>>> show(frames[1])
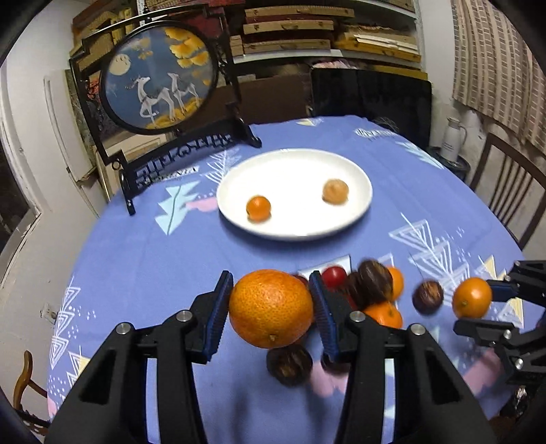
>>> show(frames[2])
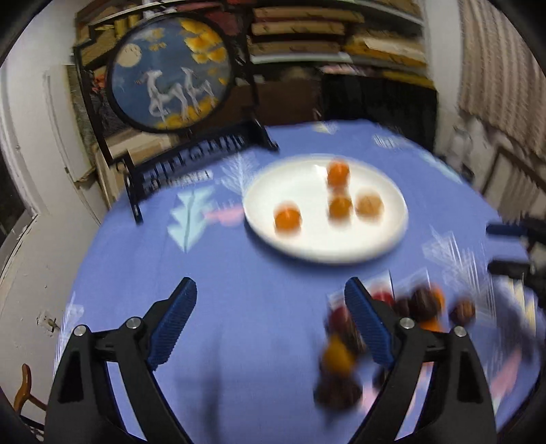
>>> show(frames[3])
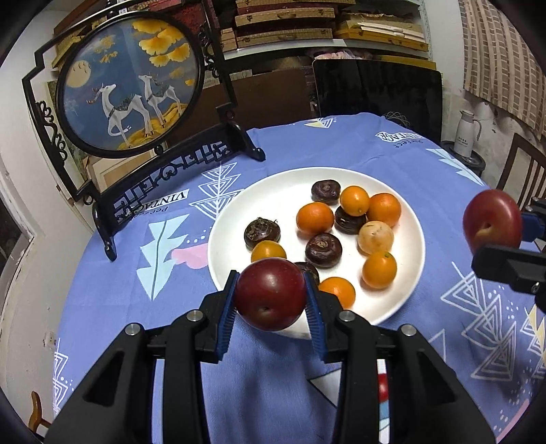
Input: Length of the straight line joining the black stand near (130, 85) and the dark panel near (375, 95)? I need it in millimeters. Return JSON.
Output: {"value_mm": 1177}
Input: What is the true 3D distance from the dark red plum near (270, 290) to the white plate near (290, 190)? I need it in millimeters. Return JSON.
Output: {"value_mm": 246}
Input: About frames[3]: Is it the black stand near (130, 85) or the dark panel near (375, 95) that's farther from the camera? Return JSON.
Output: {"value": "dark panel"}
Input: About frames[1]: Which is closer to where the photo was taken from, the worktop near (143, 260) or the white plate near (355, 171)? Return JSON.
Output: {"value": "worktop"}
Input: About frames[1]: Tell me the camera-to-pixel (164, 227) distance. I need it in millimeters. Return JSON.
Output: {"value_mm": 348}
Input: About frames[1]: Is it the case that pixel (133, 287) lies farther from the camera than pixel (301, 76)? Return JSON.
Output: {"value": false}
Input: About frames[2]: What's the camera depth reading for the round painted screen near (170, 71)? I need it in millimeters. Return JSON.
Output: {"value_mm": 321}
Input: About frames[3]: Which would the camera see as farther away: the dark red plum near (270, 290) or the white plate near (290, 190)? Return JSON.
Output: {"value": "white plate"}
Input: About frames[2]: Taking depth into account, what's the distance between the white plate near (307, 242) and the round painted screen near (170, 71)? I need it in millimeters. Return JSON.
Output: {"value_mm": 440}
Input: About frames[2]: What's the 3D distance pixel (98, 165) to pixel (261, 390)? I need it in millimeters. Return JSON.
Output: {"value_mm": 1533}
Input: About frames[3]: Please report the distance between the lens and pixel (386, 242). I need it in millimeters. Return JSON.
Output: {"value_mm": 201}
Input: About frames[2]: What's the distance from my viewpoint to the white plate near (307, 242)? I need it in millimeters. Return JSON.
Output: {"value_mm": 277}
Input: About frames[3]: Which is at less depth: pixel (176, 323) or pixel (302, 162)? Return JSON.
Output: {"value": "pixel (176, 323)"}
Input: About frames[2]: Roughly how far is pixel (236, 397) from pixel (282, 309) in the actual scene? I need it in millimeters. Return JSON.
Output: {"value_mm": 109}
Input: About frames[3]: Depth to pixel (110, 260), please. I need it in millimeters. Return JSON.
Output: {"value_mm": 307}
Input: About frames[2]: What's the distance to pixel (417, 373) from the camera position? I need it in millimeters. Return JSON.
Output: {"value_mm": 41}
